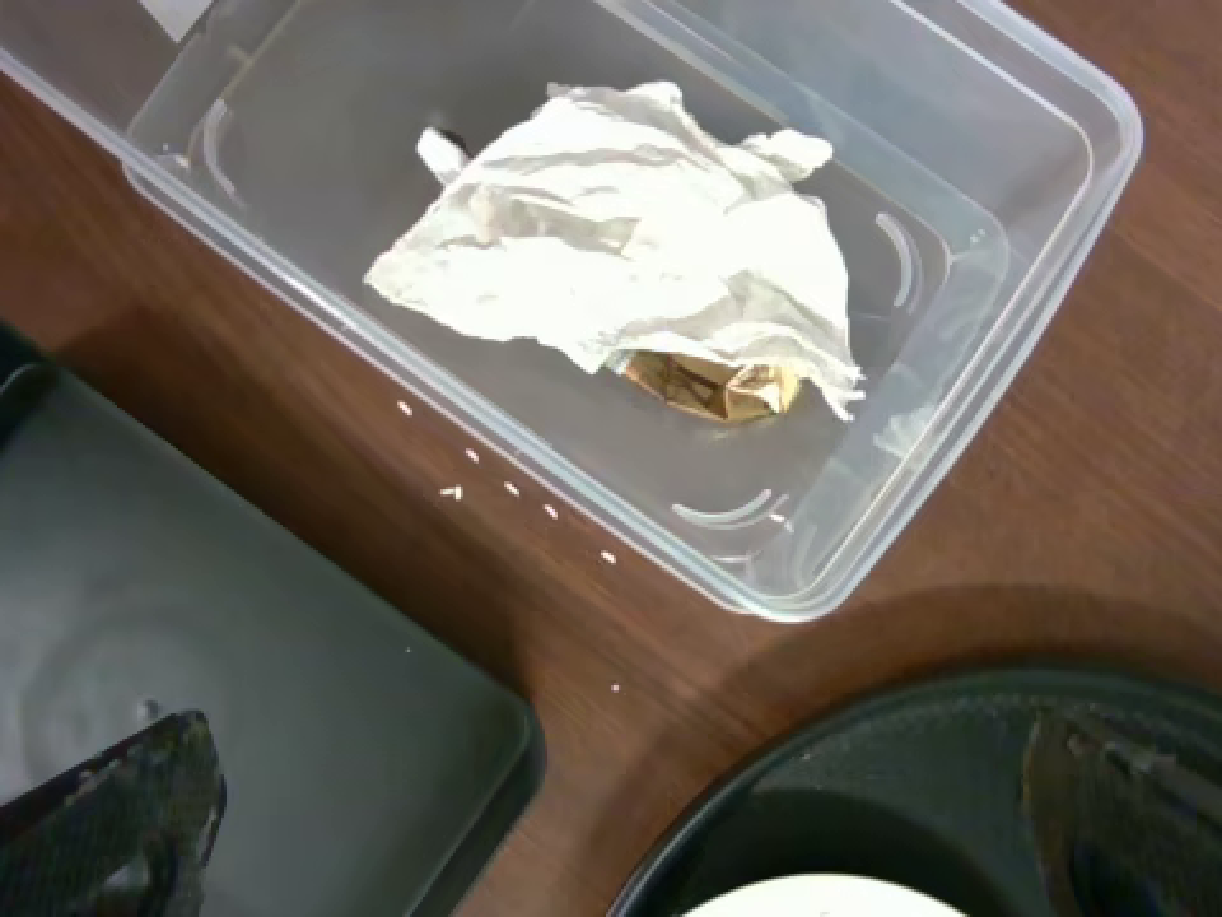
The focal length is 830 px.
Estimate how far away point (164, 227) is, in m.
0.34
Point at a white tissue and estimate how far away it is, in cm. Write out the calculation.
Location: (617, 238)
Endpoints: (445, 192), (843, 267)
Size in pixels = sqrt((843 - 445)^2 + (267 - 192)^2) = 405 px
Actual size: about 14.6 cm
Depth = focal length * actual size / size in pixels = 830 * 14.6 / 405 = 29.9 cm
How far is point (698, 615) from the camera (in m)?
0.32
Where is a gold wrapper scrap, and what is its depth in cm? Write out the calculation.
Location: (724, 393)
Endpoints: (626, 378), (793, 400)
Size in pixels = sqrt((793 - 626)^2 + (400 - 378)^2) = 168 px
Actual size: about 6.1 cm
Depth = focal length * actual size / size in pixels = 830 * 6.1 / 168 = 30.1 cm
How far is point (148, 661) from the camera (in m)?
0.32
